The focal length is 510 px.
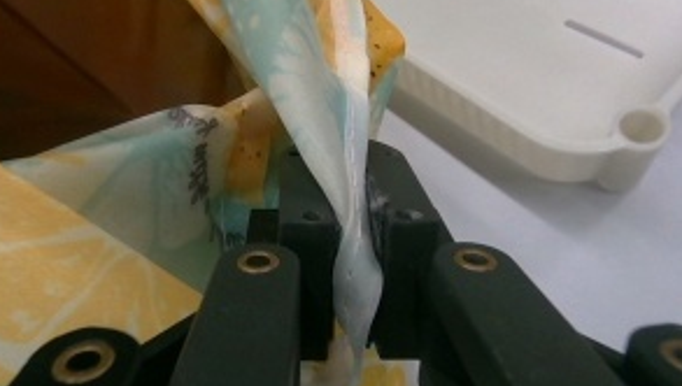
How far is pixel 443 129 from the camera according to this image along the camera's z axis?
0.230 m

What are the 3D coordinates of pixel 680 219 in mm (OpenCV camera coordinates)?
(122, 9, 191)

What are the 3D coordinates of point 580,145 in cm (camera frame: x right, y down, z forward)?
(7.8, -1.6, 17.1)

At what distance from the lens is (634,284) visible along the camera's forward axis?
0.613ft

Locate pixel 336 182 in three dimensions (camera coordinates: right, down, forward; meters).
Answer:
(-0.001, -0.002, 0.090)

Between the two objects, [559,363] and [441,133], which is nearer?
[559,363]

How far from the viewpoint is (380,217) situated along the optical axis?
3.35 inches

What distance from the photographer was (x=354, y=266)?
8.4 centimetres

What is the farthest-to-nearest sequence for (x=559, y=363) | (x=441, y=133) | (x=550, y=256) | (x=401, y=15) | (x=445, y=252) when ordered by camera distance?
1. (x=401, y=15)
2. (x=441, y=133)
3. (x=550, y=256)
4. (x=445, y=252)
5. (x=559, y=363)

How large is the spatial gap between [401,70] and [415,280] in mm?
153

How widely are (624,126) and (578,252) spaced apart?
0.051 metres

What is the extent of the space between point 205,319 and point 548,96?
0.645ft

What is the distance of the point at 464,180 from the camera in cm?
21.9

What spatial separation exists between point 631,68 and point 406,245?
0.593 ft

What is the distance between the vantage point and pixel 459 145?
226 mm

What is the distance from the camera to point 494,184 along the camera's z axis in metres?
0.215

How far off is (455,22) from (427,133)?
0.061m

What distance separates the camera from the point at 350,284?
0.275ft

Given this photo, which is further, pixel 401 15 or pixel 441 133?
pixel 401 15

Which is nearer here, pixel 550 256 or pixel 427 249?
pixel 427 249

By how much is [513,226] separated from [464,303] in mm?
149

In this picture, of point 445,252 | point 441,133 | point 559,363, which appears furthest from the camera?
point 441,133

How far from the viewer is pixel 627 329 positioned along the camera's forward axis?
0.182m
